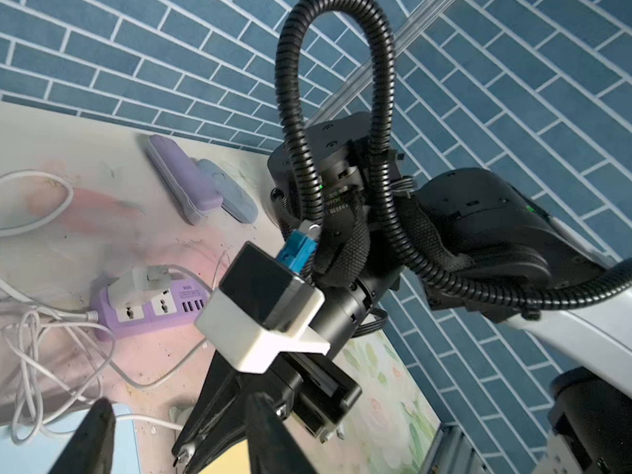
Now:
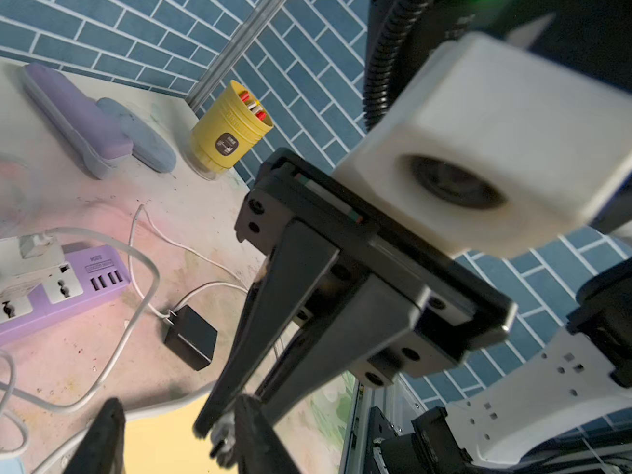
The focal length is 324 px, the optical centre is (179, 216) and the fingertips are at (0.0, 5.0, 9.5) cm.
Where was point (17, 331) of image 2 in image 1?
[133, 329]
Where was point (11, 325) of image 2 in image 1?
[130, 324]
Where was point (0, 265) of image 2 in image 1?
[135, 283]
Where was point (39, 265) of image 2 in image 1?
[156, 287]
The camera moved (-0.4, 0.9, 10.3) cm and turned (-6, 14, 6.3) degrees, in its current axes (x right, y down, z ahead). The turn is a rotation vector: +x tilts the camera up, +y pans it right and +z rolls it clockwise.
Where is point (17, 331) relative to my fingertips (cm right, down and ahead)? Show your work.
In image 1: (133, 329)
Lens distortion: small
Corrected for the turn = (133, 329) rotated by (6, -14, -6.3) degrees = (62, 307)
Shift in x = 62 - 17 = 45 px
Pixels from centre = 62 - 179 = -117 px
Depth = (focal length * move right - pixels from centre * move ahead) / shift = (324 * (-0.4) - (-117) * 10.3) / 45 = (-129.6 - (-1205.1)) / 45 = 1075.5 / 45 = 23.9 cm
Right of the camera: about -11.9 cm
Down from the camera: about 7.9 cm
Offset = (right, down, depth) - fingertips = (-11.9, 7.9, 23.9) - (0.0, 5.0, 9.5) = (-11.9, 2.9, 14.4) cm
Between the fingers? no
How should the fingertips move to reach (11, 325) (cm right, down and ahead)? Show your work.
In image 1: (130, 324)
Lens distortion: small
Corrected for the turn = (130, 324) rotated by (6, -14, -6.3) degrees = (58, 302)
Shift in x = 58 - 11 = 47 px
Pixels from centre = 58 - 179 = -121 px
Depth = (focal length * move right - pixels from centre * move ahead) / shift = (324 * (-0.4) - (-121) * 10.3) / 47 = (-129.6 - (-1246.3)) / 47 = 1116.7 / 47 = 23.8 cm
Right of the camera: about -12.3 cm
Down from the camera: about 7.4 cm
Offset = (right, down, depth) - fingertips = (-12.3, 7.4, 23.8) - (0.0, 5.0, 9.5) = (-12.3, 2.4, 14.3) cm
Between the fingers? no
